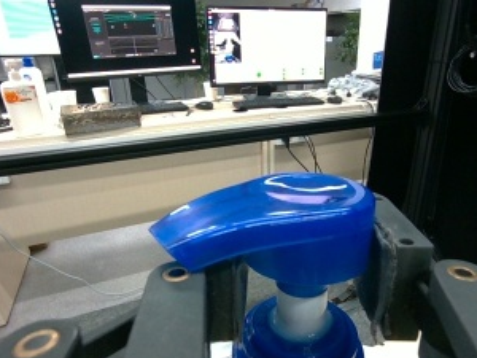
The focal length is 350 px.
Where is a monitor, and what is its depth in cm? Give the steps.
Position in the image: (266, 43)
Endpoints: (211, 50), (325, 52)
Apparent size = √((325 − 211)² + (52 − 50)²) = 114 px
Real size ≈ 58.7 cm
Depth = focal length × real size / apparent size = 350 × 58.7 / 114 = 180.2 cm
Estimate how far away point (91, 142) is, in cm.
87.2
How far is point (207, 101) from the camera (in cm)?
174.7
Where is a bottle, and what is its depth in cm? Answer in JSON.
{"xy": [18, 91], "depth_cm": 111.3}
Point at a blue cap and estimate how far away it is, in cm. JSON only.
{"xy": [290, 220], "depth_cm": 7.4}
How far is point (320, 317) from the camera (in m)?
0.087
